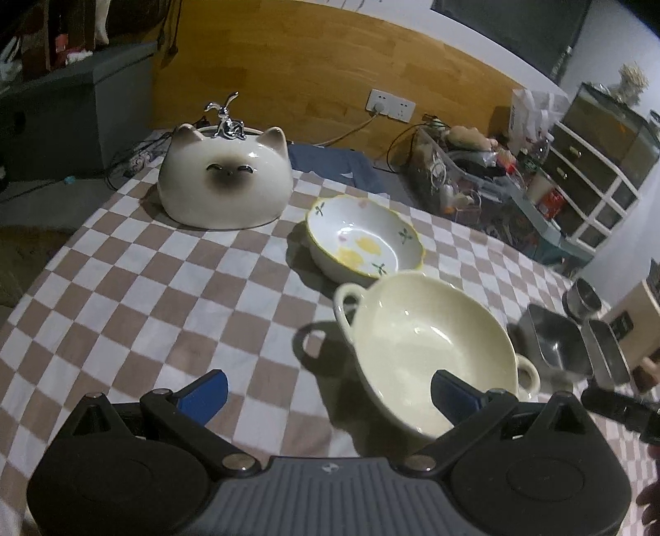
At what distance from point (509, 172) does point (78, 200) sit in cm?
134.7

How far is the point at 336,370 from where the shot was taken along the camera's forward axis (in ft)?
0.904

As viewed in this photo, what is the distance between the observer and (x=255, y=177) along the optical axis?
315 millimetres

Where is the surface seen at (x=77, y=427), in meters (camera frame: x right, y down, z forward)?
(-0.074, 0.037, 0.062)

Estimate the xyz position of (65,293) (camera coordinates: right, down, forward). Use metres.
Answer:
(-0.275, -0.008, 0.235)

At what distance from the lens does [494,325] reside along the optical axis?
297 mm

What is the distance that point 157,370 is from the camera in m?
0.227

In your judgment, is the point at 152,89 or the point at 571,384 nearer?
the point at 571,384

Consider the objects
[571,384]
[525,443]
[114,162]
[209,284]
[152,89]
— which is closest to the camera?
[525,443]

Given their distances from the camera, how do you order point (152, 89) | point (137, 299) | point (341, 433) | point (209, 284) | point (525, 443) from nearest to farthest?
point (525, 443) < point (341, 433) < point (137, 299) < point (209, 284) < point (152, 89)

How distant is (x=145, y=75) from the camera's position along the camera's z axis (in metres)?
0.664

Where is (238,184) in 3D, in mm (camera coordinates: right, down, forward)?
(-98, -128, 310)

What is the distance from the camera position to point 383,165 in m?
1.054

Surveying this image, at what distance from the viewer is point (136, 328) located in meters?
0.243

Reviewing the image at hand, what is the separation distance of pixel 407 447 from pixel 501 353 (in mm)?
143

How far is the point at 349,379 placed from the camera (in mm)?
273

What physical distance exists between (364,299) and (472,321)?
13.6 cm

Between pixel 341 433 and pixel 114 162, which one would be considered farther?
pixel 114 162

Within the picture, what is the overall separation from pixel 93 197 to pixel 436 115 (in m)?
1.142

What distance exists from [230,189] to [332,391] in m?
0.235

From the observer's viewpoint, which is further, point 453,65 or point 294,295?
point 453,65

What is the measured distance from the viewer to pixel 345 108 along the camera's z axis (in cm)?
91.7

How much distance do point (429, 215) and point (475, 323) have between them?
0.256 m
